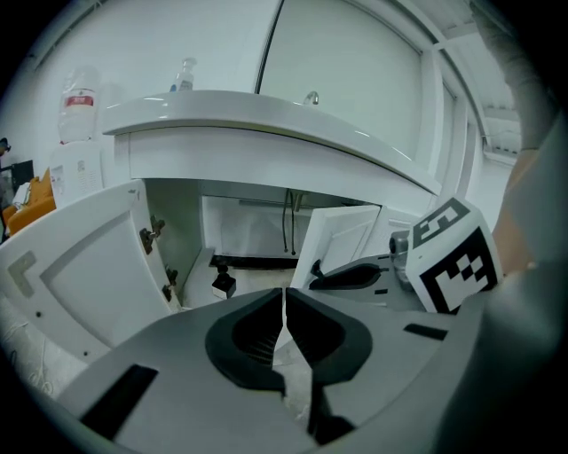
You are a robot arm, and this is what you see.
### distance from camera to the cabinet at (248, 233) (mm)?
~837 millimeters

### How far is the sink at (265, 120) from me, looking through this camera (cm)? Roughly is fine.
~17 centimeters

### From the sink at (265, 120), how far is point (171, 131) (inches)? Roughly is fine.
~7 inches

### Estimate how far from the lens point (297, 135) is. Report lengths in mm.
~201 millimeters

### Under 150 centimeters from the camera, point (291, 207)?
yes

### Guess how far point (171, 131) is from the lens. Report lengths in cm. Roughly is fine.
~17 centimeters

